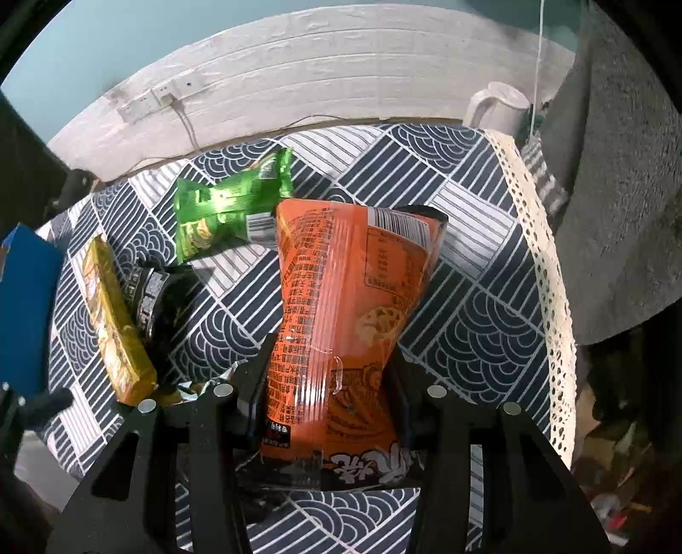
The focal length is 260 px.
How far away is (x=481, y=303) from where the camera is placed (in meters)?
0.174

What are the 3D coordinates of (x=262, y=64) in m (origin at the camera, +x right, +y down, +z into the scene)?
(-0.177, -0.556, 0.509)

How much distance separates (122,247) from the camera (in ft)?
0.784

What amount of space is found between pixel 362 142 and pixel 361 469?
248mm

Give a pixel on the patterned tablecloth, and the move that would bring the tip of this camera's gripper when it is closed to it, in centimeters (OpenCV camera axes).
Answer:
(469, 298), offset (10.4, -1.9, 4.9)

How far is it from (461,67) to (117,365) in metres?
0.888

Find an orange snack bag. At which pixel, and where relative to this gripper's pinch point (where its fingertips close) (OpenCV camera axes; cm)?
[354, 273], offset (0.7, -3.7, -3.7)

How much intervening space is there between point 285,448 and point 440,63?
806 mm

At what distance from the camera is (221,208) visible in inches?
6.79

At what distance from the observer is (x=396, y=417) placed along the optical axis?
0.076m

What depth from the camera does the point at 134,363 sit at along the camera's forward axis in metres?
0.145

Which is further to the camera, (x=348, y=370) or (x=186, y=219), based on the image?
(x=186, y=219)

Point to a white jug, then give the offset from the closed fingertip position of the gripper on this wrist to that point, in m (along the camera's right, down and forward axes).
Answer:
[499,107], offset (0.406, -0.442, 0.307)

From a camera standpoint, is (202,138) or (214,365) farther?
(202,138)

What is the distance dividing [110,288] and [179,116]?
2.410ft

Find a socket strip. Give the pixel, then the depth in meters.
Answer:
[158, 100], 0.545 meters

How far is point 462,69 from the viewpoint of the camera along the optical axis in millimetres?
485

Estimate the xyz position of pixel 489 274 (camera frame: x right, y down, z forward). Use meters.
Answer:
(0.123, -0.001, 0.177)

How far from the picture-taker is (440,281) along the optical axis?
18.8 cm

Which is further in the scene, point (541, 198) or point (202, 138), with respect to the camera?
point (202, 138)

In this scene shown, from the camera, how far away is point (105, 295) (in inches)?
6.78
